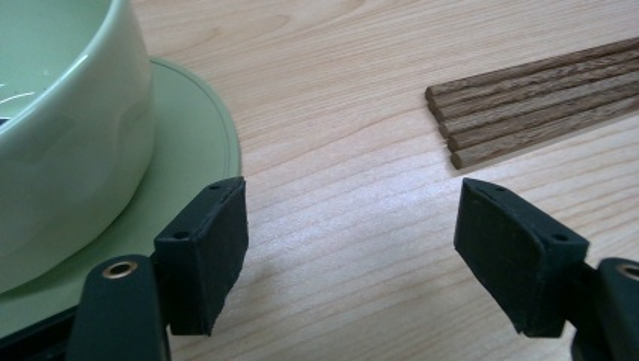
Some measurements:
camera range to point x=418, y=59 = 0.177 metres
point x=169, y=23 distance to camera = 0.193 metres
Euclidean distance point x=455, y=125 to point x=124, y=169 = 0.130 metres
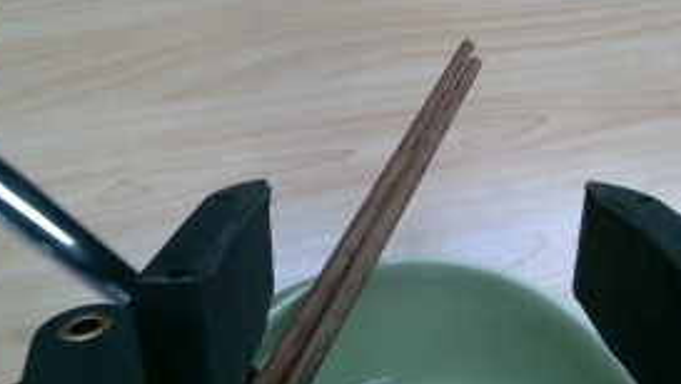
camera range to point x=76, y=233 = 0.119 metres
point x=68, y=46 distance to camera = 0.287 metres
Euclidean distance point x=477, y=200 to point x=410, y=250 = 0.040 metres
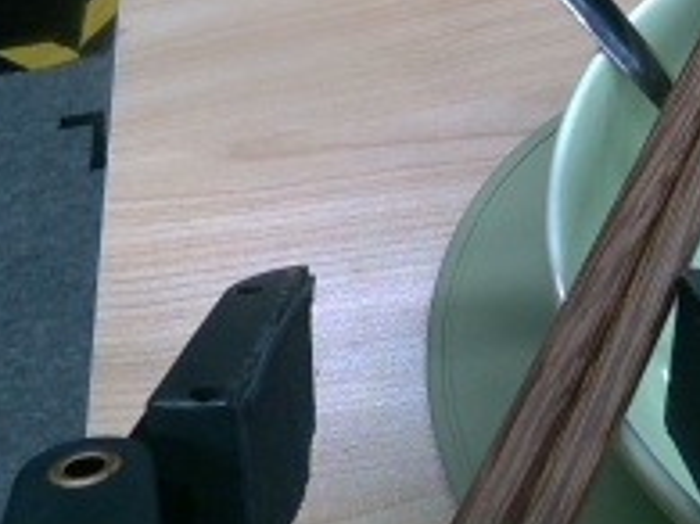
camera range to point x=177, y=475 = 0.074 metres
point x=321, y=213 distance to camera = 0.206 metres
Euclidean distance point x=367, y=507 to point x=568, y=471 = 0.099 metres
